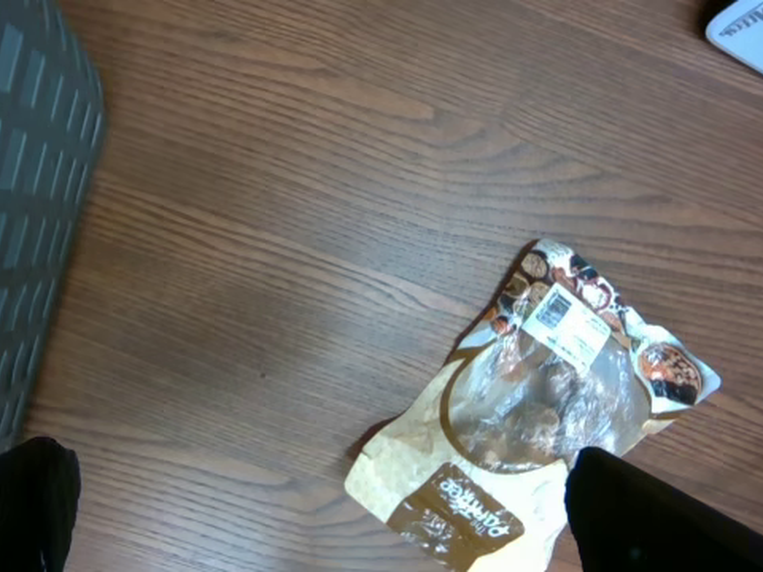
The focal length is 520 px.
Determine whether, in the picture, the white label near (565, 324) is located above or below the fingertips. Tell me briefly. The white label near (565, 324) appears above the fingertips in the picture.
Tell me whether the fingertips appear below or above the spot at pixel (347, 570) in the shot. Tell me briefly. In the shot, the fingertips are above the spot at pixel (347, 570).
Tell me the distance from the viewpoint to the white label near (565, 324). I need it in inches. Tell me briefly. The depth of the white label near (565, 324) is 13.7 inches.
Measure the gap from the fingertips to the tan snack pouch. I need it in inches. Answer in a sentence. The distance separating the tan snack pouch from the fingertips is 11.8 inches.
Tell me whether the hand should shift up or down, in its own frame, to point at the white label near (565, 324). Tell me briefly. Go down.
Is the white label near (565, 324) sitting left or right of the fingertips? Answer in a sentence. With the gripper as reference, the white label near (565, 324) sits to the right.
